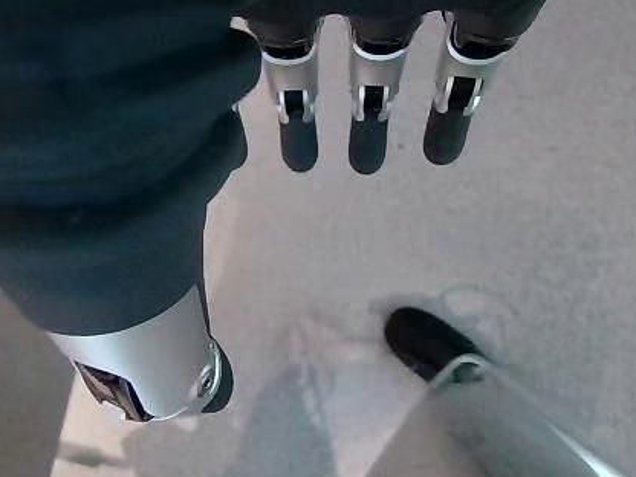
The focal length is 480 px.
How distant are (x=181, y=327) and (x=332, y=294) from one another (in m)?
0.494

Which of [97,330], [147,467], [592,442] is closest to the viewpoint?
[97,330]

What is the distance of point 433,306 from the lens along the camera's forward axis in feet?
1.919

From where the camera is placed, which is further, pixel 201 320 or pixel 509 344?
pixel 509 344

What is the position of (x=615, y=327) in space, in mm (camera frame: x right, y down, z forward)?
(335, 101, 541)

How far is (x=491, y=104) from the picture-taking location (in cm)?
62.8

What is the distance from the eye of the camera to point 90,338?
0.358 feet

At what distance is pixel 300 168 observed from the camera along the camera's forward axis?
0.682 feet

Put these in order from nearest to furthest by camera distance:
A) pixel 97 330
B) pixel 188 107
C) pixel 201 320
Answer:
pixel 188 107 < pixel 97 330 < pixel 201 320

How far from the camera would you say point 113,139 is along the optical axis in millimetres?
69

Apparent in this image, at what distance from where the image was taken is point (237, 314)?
2.086ft

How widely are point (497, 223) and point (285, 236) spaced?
0.269 metres

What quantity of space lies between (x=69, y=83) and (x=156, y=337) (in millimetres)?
73

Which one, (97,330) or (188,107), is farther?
(97,330)

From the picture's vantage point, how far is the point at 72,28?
57 millimetres

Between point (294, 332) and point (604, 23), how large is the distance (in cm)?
55.1

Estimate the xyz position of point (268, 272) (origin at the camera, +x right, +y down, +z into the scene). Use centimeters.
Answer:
(-6.5, 4.6, 63.9)

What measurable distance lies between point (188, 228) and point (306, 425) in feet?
1.783

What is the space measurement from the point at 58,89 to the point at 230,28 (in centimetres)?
2.7

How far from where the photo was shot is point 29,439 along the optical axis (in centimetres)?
65.6

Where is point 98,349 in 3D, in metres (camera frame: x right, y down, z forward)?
(-0.052, 0.026, 0.113)

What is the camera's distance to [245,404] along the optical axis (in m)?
0.606
